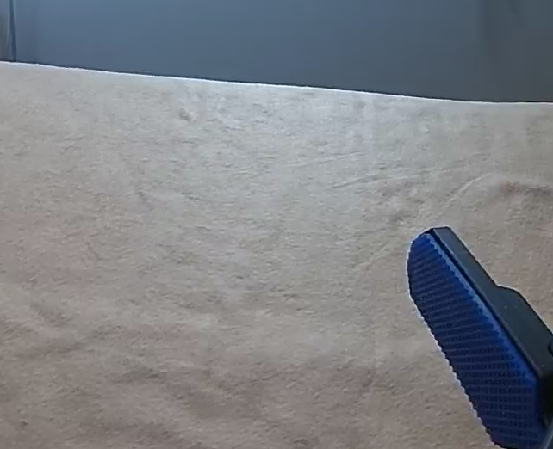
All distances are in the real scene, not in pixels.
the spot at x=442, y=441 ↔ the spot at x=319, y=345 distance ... 7.8 centimetres
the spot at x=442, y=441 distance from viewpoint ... 22.0 centimetres
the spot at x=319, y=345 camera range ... 25.9 centimetres
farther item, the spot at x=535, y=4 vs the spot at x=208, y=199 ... the spot at x=535, y=4
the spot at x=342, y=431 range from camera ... 22.4 centimetres
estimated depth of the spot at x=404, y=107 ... 43.2 centimetres
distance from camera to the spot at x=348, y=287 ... 28.8 centimetres
